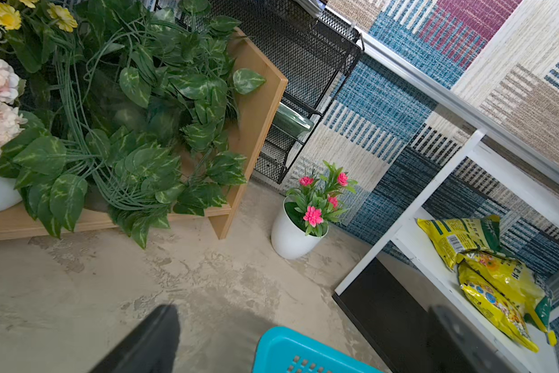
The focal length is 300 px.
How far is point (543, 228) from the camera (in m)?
0.730
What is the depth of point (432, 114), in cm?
66.6
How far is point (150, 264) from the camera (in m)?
0.434
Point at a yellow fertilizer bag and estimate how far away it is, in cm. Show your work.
Position in the image: (458, 235)
Endpoints: (433, 244), (499, 241)
Span in the image = √((499 - 433)² + (244 - 241)²) = 66 px
Real span ≈ 11.7 cm
Distance = focal length · real span / span in the image = 300 · 11.7 / 66 = 53.2 cm
